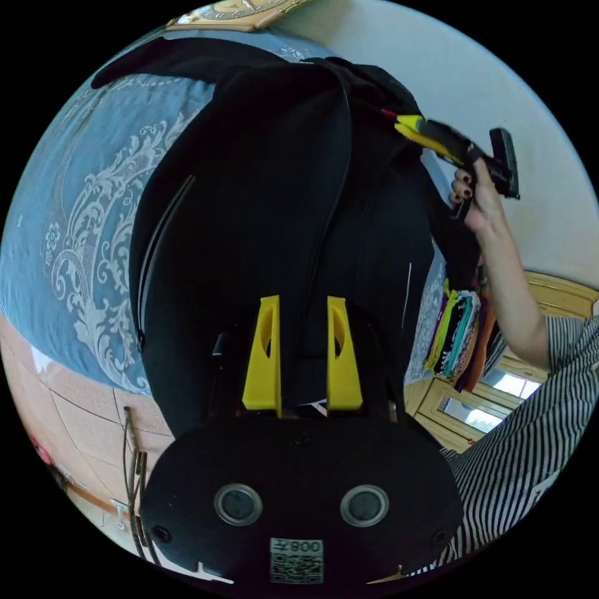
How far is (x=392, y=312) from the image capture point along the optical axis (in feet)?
1.147

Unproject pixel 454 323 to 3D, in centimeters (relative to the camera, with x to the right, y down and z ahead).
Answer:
(63.7, 7.5, 56.5)

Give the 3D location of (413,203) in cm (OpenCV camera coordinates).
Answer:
(27.8, -25.4, 34.1)

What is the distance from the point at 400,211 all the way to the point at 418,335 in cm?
40.9

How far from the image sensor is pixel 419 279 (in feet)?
1.276

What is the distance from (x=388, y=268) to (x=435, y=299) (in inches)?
16.45

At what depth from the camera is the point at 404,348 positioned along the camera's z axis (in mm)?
413

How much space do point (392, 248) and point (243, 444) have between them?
0.376 m

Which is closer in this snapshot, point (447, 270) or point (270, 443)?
point (270, 443)

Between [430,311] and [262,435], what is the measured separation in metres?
0.708

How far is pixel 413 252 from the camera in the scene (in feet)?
1.161

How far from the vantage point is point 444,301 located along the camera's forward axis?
605 mm

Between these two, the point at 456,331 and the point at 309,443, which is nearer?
the point at 309,443

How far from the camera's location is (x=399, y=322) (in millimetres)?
373

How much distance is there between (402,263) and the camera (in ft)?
1.114

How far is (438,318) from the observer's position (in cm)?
60.9

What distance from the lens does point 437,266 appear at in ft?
1.760

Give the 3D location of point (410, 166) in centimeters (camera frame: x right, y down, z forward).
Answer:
(30.7, -39.0, 34.6)

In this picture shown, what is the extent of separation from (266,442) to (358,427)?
0.031m

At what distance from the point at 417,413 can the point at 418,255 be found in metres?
1.780

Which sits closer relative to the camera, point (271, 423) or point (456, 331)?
point (271, 423)
